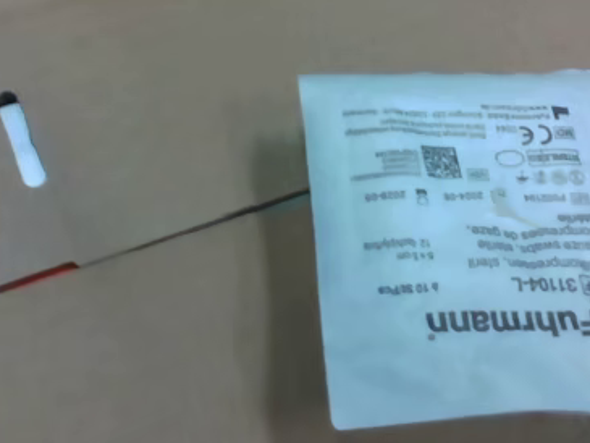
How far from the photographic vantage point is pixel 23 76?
24.5 cm

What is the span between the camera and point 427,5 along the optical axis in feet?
0.885

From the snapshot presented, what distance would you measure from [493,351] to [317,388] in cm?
4.2

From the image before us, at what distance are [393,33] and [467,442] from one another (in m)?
0.108

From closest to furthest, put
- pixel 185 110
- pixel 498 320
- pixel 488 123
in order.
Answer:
pixel 498 320
pixel 488 123
pixel 185 110

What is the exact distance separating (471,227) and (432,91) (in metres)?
0.035

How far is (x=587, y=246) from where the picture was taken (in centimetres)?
21.2

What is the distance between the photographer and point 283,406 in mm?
217

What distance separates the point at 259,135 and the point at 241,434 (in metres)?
0.074

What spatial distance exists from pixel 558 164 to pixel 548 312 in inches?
1.44

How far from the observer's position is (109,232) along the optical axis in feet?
0.754

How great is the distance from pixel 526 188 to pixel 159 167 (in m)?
0.086

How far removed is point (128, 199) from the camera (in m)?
0.234

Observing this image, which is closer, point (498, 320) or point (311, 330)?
point (498, 320)

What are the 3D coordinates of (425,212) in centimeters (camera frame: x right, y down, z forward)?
(2.7, -0.2, 20.9)

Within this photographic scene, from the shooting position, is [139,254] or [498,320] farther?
[139,254]

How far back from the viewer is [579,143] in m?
0.225

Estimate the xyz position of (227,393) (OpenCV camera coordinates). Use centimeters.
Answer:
(-1.5, 3.7, 21.7)

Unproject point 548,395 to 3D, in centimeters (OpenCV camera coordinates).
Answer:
(4.9, 3.3, 19.5)

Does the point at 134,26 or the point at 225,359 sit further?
the point at 134,26

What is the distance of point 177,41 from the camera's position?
0.255 meters

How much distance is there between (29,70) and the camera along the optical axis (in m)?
0.246

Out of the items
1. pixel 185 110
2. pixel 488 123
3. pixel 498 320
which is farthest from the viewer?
pixel 185 110
